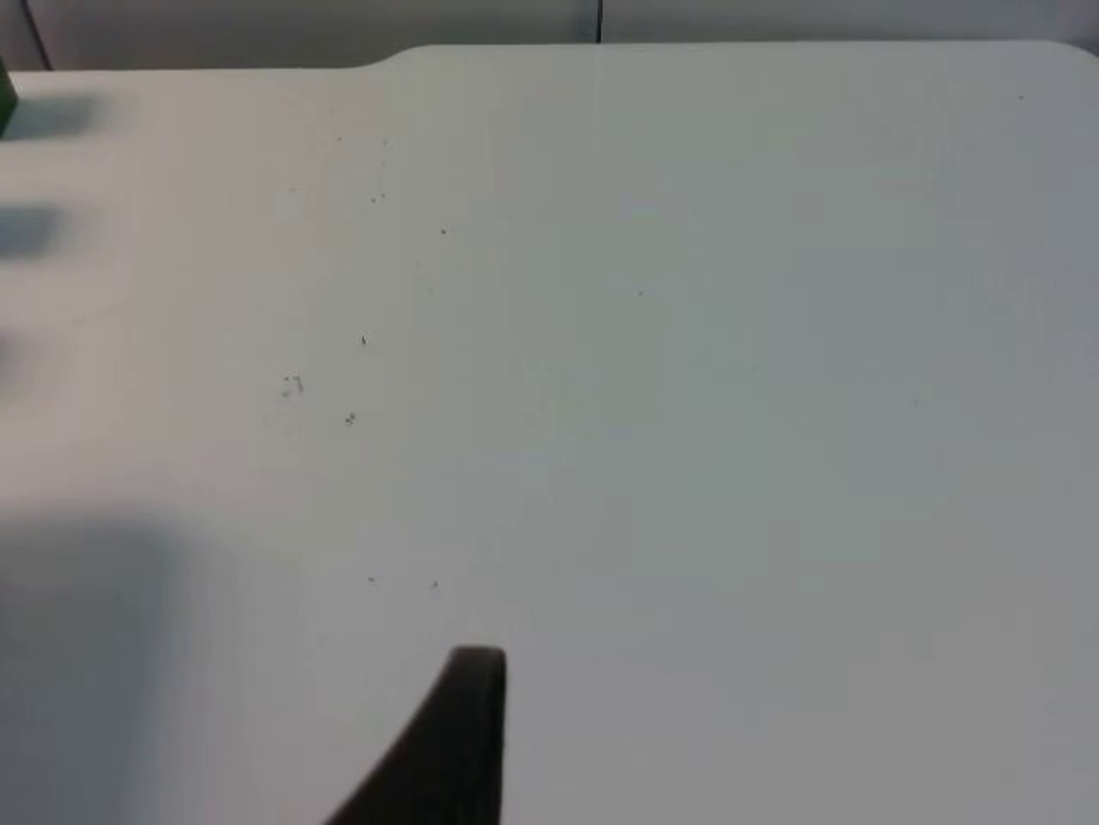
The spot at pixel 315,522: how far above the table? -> 0.0 cm.
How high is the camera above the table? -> 38.0 cm.
